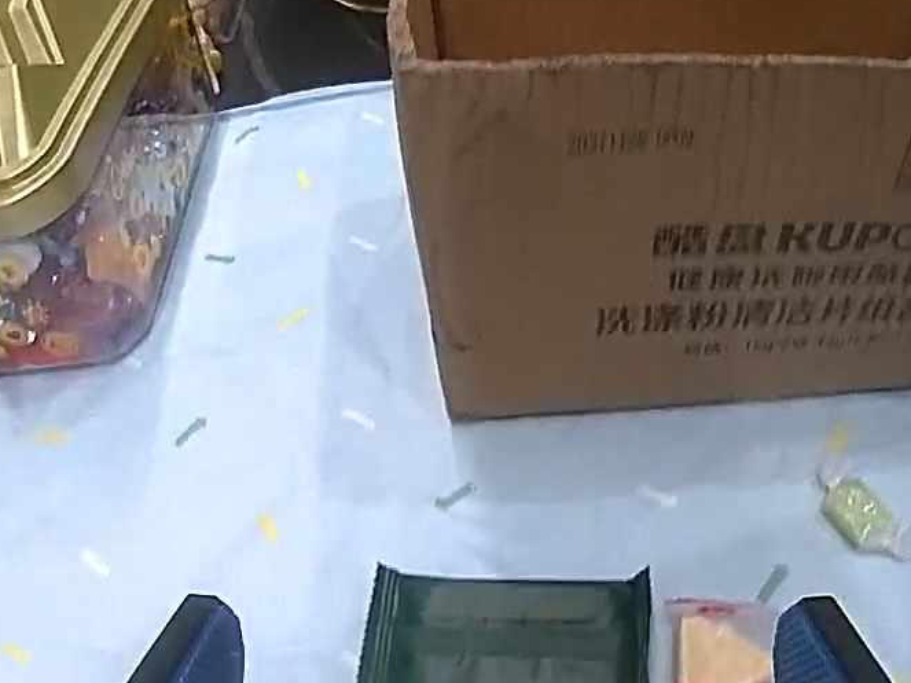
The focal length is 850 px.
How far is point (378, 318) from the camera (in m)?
0.35
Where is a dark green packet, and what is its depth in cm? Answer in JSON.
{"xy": [452, 652], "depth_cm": 25.2}
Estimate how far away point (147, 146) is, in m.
0.35
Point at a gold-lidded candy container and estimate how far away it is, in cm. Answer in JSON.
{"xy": [33, 124], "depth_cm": 26.9}
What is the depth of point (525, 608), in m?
0.26
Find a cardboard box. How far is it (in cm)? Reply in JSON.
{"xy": [735, 136], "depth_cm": 20.7}
